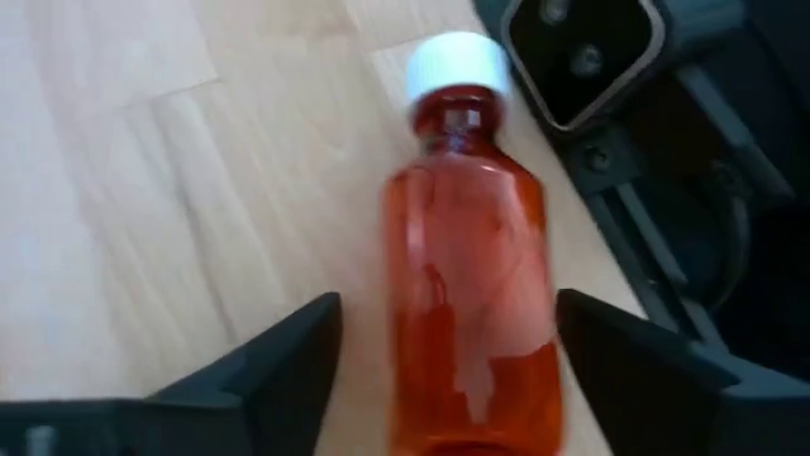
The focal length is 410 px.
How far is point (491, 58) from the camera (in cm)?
10.8
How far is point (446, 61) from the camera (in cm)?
10.4
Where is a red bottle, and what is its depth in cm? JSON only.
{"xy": [475, 304], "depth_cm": 8.9}
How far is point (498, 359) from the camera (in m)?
0.087
